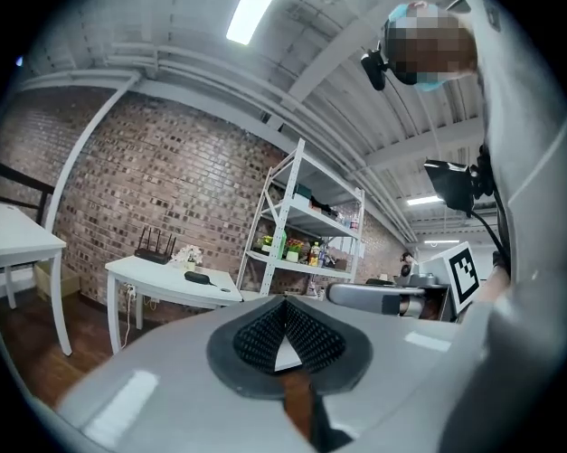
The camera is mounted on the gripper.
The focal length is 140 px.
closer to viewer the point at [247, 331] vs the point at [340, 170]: The point at [247, 331]
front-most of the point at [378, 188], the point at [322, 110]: The point at [322, 110]
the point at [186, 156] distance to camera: 1.11 m
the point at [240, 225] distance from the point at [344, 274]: 1.13 m
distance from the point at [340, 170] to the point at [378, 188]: 0.98 m
